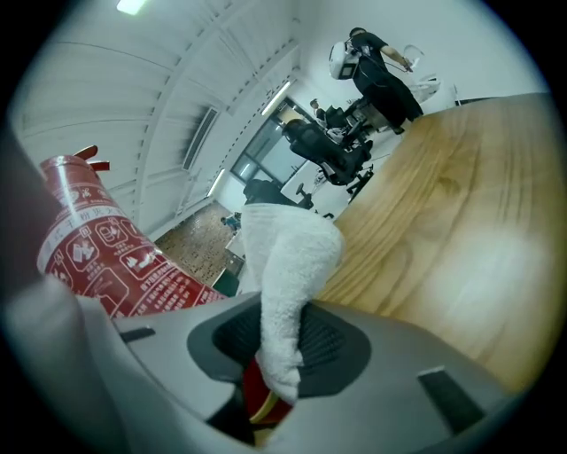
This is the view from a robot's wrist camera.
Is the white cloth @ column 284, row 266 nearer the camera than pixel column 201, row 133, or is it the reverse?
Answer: The white cloth @ column 284, row 266
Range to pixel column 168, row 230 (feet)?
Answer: 10.5 ft
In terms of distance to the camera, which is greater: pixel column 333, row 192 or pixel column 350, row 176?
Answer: Pixel column 333, row 192
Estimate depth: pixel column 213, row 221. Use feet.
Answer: 15.1 ft
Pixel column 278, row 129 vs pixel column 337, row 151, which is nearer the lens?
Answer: Pixel column 337, row 151
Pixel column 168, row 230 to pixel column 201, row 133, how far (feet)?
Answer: 9.3 ft
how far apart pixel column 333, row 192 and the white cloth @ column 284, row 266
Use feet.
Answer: 8.2 ft
